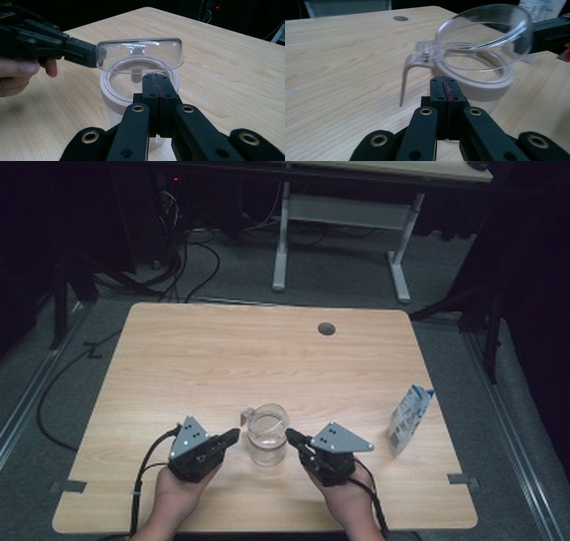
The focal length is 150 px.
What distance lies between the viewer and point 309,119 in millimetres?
172

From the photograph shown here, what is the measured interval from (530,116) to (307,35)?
45.4 cm

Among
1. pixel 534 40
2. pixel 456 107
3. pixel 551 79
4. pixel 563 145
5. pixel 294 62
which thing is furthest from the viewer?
pixel 551 79

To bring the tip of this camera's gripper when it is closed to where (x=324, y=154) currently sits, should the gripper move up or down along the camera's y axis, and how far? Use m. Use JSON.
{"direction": "down", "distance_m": 0.067}

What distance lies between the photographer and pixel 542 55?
0.393m

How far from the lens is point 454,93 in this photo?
0.071 meters

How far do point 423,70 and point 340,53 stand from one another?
16.5 centimetres

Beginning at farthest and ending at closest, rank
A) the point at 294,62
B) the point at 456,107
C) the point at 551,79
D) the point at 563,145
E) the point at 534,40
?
the point at 551,79 > the point at 294,62 > the point at 563,145 > the point at 534,40 > the point at 456,107

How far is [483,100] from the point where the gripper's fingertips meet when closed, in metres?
0.040

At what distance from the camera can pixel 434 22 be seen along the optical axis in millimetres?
485

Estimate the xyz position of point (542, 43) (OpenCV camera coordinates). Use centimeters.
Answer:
(10.1, -3.3, 12.8)

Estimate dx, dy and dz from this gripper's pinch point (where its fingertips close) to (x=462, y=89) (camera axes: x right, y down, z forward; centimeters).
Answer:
(1.8, 0.0, 0.5)

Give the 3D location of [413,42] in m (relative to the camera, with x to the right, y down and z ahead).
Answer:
(-0.034, -0.095, 0.357)

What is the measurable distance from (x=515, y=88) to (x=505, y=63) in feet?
0.511

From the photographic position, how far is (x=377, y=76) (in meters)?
0.244

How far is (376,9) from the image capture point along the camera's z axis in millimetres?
1555

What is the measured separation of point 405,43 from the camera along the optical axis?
34.5 centimetres

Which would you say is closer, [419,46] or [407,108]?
[419,46]

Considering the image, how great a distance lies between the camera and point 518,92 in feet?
0.853

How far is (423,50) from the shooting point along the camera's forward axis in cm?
12.9

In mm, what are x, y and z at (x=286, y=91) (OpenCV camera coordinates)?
(-192, 15, 197)

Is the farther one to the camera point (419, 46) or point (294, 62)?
point (294, 62)

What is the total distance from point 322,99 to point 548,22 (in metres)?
0.270

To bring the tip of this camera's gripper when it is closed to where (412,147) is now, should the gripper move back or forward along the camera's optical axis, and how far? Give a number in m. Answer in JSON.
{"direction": "back", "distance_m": 0.071}

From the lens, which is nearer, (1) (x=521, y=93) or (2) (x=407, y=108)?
(2) (x=407, y=108)

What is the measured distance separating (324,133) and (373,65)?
13.6cm
